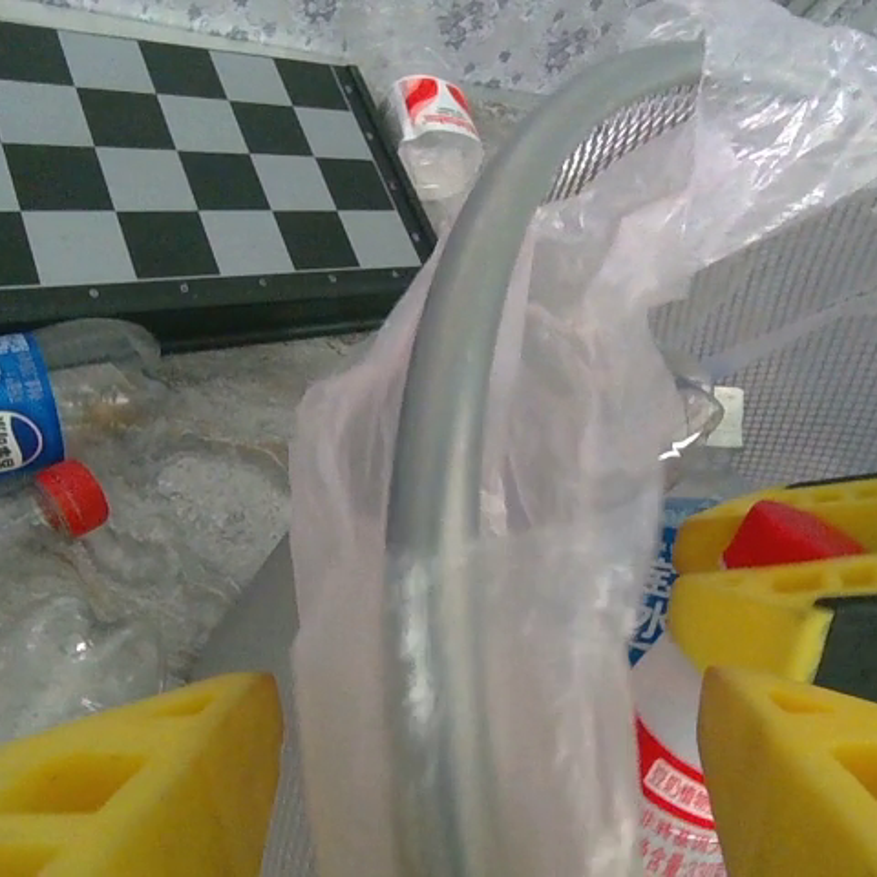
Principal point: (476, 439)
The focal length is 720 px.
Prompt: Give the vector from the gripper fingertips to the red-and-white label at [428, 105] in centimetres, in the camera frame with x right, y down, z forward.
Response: (-3.3, -25.1, 36.8)

